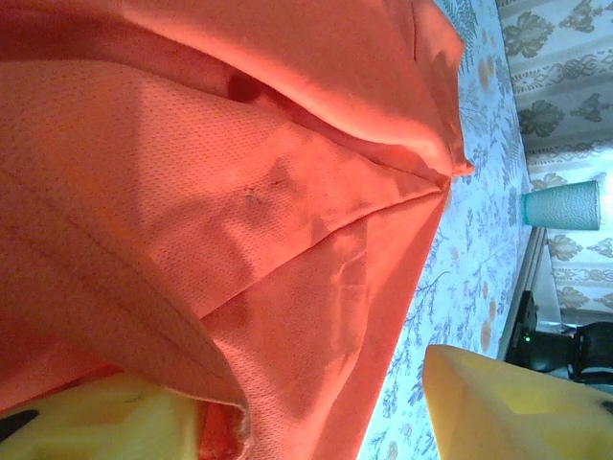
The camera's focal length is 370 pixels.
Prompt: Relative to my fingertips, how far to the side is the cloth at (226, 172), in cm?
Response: 2.9 cm to the left

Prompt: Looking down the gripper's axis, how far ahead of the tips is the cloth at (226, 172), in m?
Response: around 0.046 m

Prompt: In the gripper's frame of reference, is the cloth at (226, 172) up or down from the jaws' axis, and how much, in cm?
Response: 3.7 cm up

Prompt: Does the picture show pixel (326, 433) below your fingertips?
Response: yes

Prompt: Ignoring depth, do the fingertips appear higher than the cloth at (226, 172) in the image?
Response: no

